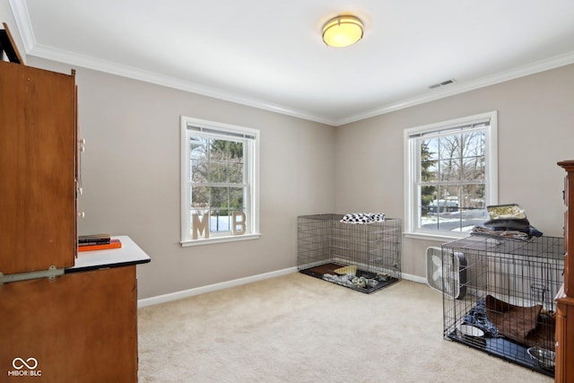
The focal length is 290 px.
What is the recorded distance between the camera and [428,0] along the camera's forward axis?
1.94 metres

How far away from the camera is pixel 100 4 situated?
1.99 meters

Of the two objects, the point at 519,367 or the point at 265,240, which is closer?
the point at 519,367

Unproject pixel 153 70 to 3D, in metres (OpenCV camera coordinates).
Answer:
(-1.39, -1.26, 3.04)

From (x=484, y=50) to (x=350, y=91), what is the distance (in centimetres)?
141

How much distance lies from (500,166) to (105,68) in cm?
417

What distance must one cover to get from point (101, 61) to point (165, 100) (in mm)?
658

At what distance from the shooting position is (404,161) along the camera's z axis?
13.1ft

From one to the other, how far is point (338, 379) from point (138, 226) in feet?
7.77

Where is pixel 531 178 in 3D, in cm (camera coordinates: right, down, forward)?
(244, -13, 290)

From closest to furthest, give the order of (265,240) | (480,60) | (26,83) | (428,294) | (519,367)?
(26,83) → (519,367) → (480,60) → (428,294) → (265,240)

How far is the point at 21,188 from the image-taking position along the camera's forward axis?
3.90 feet

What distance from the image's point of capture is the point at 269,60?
2824 millimetres

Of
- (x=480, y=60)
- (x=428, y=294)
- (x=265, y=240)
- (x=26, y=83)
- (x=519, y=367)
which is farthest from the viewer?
(x=265, y=240)

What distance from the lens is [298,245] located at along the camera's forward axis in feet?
14.8

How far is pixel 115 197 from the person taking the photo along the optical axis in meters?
2.90

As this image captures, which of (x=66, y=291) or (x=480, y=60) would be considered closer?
(x=66, y=291)

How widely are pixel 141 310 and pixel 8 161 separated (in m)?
2.24

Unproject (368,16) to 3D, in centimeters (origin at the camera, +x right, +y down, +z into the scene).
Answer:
(59, -127, 212)

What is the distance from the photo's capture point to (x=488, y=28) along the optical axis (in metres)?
2.25

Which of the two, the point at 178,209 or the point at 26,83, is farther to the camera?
the point at 178,209

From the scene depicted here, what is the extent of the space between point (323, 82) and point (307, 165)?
59.1 inches

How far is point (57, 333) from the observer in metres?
1.27
